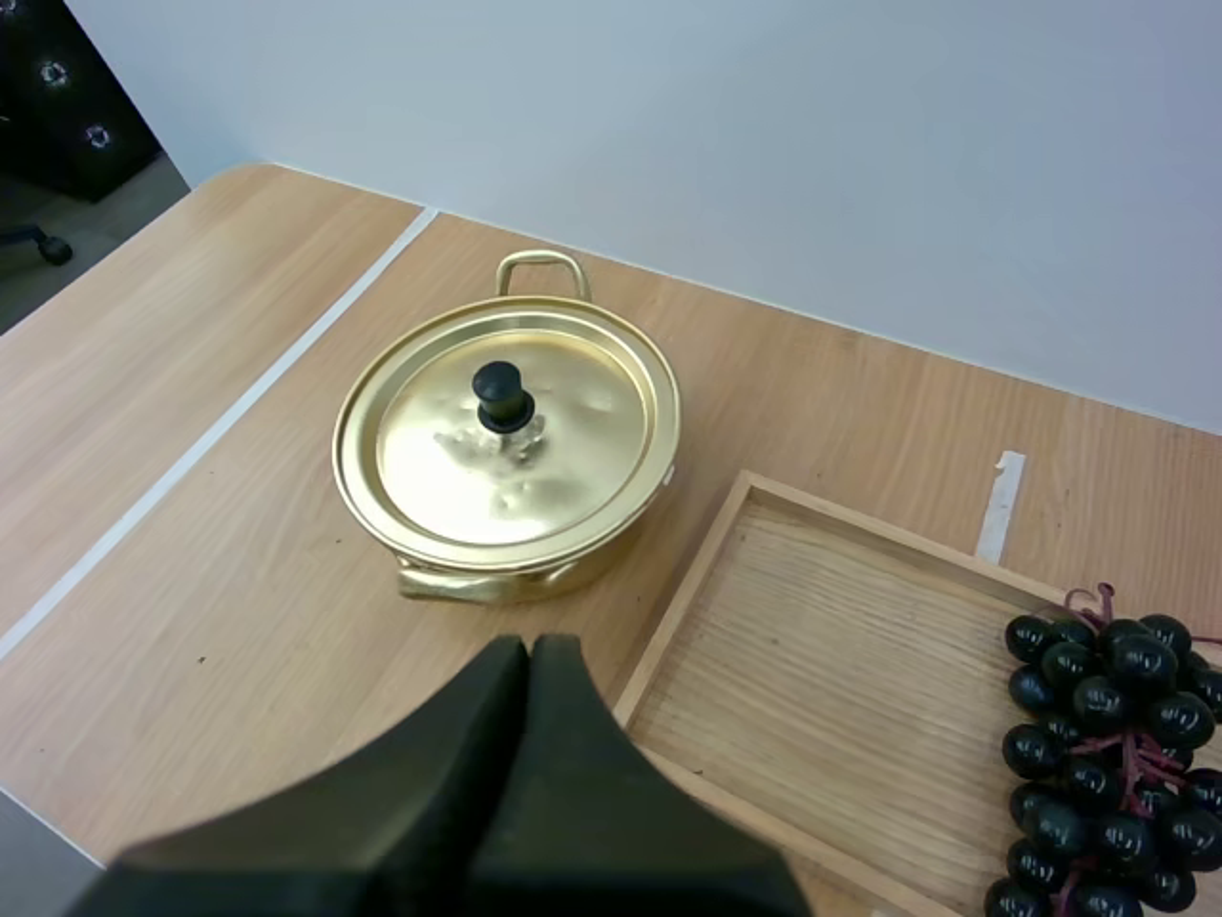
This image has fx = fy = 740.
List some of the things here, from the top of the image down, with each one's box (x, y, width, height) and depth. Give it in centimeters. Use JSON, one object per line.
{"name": "black tufted chair", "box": [0, 0, 158, 201], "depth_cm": 182.2}
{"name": "gold metal pot", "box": [332, 250, 348, 354], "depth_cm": 35.1}
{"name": "wooden tray", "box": [615, 472, 449, 445], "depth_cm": 34.2}
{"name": "dark grape bunch", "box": [985, 583, 237, 334], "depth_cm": 26.5}

